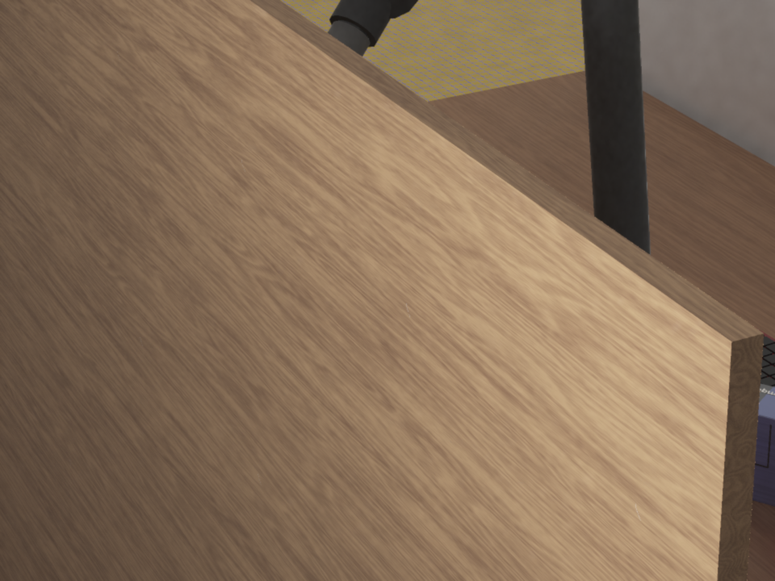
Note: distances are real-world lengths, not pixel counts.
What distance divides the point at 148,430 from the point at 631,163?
21.55 inches

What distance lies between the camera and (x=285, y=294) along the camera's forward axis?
1656 mm

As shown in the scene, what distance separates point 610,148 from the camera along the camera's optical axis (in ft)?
6.477

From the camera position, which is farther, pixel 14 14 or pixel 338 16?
pixel 14 14

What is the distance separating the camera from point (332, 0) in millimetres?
5583

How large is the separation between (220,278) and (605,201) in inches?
16.37

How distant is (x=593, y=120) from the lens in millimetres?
1973

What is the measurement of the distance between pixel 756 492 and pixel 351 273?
690 millimetres

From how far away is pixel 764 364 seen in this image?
2277 millimetres

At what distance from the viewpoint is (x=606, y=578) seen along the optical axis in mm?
1260

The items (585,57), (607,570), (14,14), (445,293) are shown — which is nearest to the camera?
(607,570)

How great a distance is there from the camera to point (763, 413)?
202.0 centimetres

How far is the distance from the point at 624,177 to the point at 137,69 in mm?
469

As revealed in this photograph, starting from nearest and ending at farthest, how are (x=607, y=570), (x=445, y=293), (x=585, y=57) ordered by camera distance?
(x=607, y=570) < (x=445, y=293) < (x=585, y=57)

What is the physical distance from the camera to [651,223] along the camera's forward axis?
8.705 ft

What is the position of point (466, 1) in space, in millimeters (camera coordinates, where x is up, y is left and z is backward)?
(766, -208, -5557)

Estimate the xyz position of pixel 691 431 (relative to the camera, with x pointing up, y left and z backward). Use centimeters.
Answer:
(-7.6, -16.4, -113.3)

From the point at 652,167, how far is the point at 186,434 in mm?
1046

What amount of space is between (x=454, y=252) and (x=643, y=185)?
680 millimetres

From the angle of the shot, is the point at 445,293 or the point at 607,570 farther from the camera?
the point at 445,293

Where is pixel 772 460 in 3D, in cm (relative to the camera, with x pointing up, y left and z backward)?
(-16.4, -37.2, -202.9)

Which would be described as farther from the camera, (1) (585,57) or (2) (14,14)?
(2) (14,14)

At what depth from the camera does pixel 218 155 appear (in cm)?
173.0
